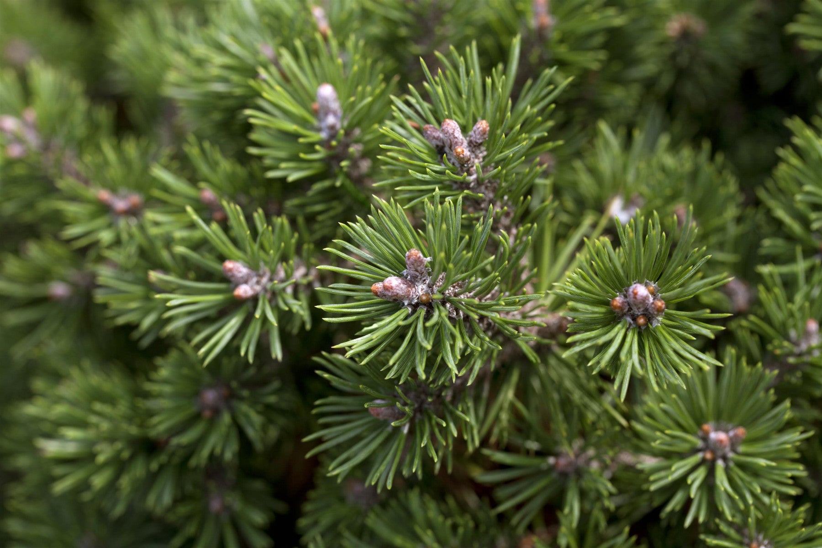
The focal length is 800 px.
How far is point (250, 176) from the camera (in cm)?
33.0
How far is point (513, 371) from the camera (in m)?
0.302
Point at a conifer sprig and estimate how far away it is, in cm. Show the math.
Position in the image: (426, 287)
Opposite edges: (320, 268), (538, 297)
Span in pixels = sqrt((538 - 320)^2 + (297 - 268)^2) = 220 px
Actual span ≈ 7.0 cm
Depth = focal length * actual span / span in pixels = 800 * 7.0 / 220 = 25.5 cm
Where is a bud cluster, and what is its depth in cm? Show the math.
Position in the image: (460, 144)
Opposite edges: (425, 126), (482, 158)
Span in pixels = sqrt((482 - 425)^2 + (158 - 126)^2) = 65 px
Actual span ≈ 2.2 cm
Depth = focal length * actual span / span in pixels = 800 * 2.2 / 65 = 27.1 cm
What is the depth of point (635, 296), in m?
0.249
